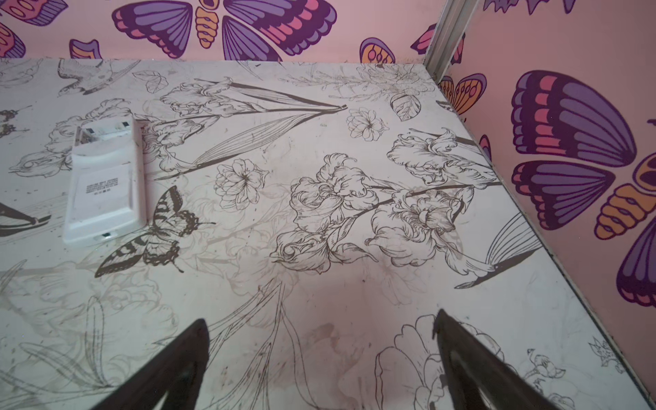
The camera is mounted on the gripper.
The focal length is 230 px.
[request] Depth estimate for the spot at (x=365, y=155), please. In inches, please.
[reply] 10.9 inches
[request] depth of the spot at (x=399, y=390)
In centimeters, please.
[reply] 15.6 centimeters
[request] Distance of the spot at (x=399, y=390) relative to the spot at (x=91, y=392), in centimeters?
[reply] 19.7 centimeters
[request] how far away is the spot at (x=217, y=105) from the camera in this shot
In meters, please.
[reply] 0.313 meters
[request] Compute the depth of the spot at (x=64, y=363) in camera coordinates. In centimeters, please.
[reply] 15.2 centimeters
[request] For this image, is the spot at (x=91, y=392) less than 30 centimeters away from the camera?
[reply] yep
